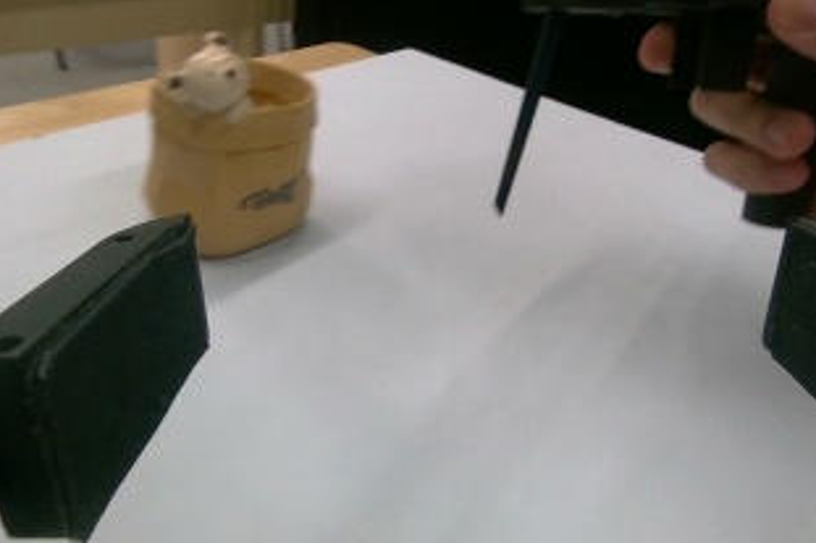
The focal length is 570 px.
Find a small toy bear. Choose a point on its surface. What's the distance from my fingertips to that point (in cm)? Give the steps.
Where the fingertips would meet: pixel (475, 238), depth ~ 11.2 cm
Small toy bear: pixel (205, 85), depth ~ 23.0 cm
Ahead = object depth - fingertip depth = 23.0 - 11.2 = 11.8 cm
Right of the fingertips ~ -9.9 cm
Down from the fingertips ~ -6.0 cm
Distance = sqrt(ahead**2 + right**2 + down**2) = sqrt(11.8**2 + (-9.9)**2 + (-6.0)**2) = 16.5 cm
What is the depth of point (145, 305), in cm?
7.5
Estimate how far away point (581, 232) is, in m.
0.363
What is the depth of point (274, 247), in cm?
30.0
